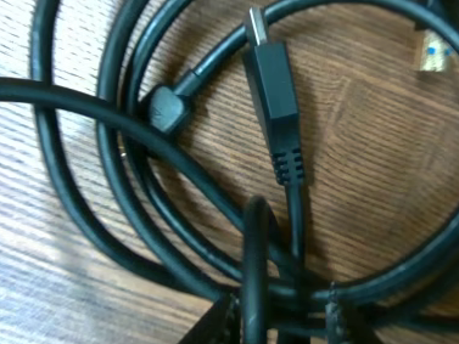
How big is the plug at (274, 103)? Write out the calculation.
Physical span ≈ 5.5 cm
Edge pixels: (254, 7), (292, 184)
Span in pixels = √((292 − 254)² + (184 − 7)²) = 181 px
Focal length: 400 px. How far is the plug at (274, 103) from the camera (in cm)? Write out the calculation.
Depth = focal length × physical span / span in pixels = 400 × 5.5 / 181 = 12.2 cm
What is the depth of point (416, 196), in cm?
13.8
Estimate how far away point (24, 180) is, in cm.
12.6
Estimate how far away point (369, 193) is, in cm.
13.6
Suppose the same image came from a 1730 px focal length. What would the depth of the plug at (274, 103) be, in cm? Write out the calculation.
Depth = focal length × physical span / span in pixels = 1730 × 5.5 / 181 = 52.6 cm
